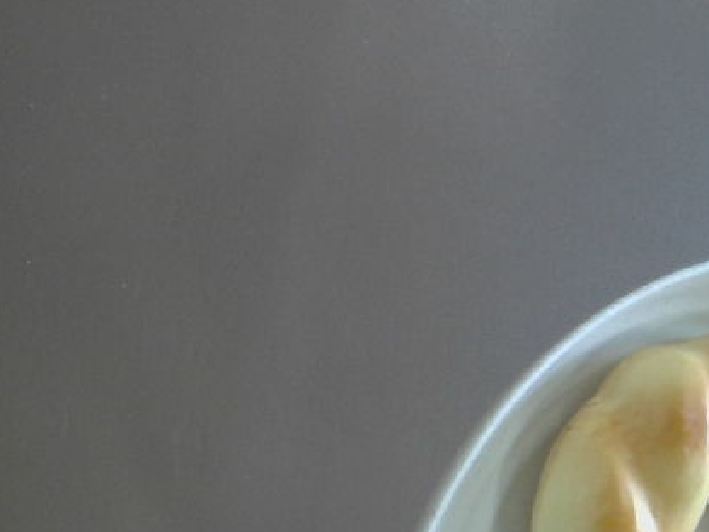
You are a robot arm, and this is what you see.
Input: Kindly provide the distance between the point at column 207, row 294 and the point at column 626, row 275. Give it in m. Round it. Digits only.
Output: 0.18
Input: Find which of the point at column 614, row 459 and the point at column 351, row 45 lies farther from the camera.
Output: point at column 351, row 45
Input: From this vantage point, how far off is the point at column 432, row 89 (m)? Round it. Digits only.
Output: 0.34
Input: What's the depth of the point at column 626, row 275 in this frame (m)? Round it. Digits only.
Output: 0.35
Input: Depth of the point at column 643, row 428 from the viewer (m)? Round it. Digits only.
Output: 0.18
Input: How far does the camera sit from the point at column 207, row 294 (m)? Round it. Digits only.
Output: 0.30
